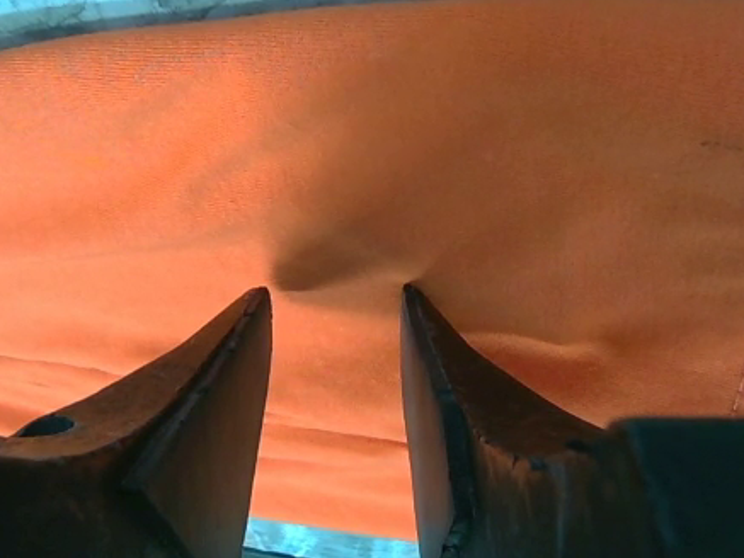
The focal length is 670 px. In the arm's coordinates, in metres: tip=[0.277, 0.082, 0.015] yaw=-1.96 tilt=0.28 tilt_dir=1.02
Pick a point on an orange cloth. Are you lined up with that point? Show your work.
Orange cloth: at (634, 189)
Going straight down, the gripper lands at: (338, 291)
Error right in the image ~ 0.052 m
Error up in the image ~ 0.045 m
Image right, in the arm's axes = (cos(yaw), sin(yaw)) = (cos(-1.96), sin(-1.96)) = (-0.379, -0.925)
Image up, in the arm's axes = (-sin(yaw), cos(yaw)) = (0.925, -0.379)
Move = error right * image right + error up * image up = 0.052 * (-0.379, -0.925) + 0.045 * (0.925, -0.379) = (0.022, -0.065) m
New position = tip + move = (0.277, 0.082) + (0.022, -0.065) = (0.299, 0.017) m
Length of the move = sqrt(0.022**2 + (-0.065)**2) = 0.069 m
Lined up (within 0.02 m)? 0.069 >= 0.02, so no
